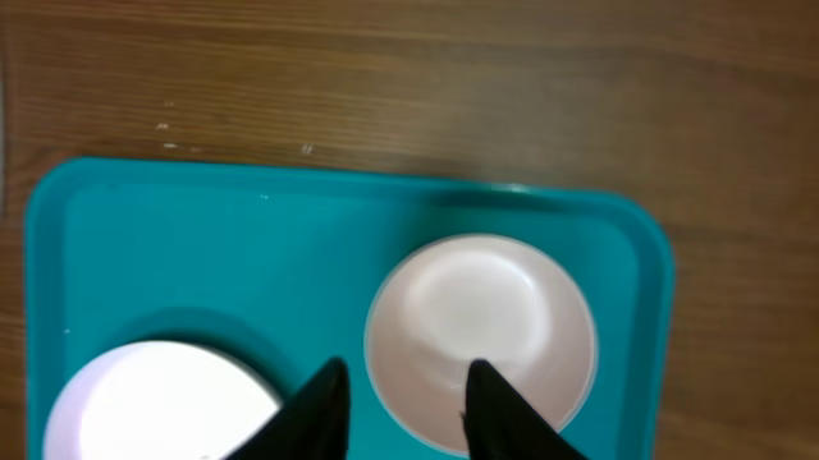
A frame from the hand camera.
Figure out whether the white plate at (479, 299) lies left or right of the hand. Right
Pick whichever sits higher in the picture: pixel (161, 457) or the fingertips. The fingertips
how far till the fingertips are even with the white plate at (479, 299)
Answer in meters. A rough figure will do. 0.14m
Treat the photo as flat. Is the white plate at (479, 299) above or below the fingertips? Above
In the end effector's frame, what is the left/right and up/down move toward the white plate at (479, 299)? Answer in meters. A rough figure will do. 0.04m right / 0.07m down
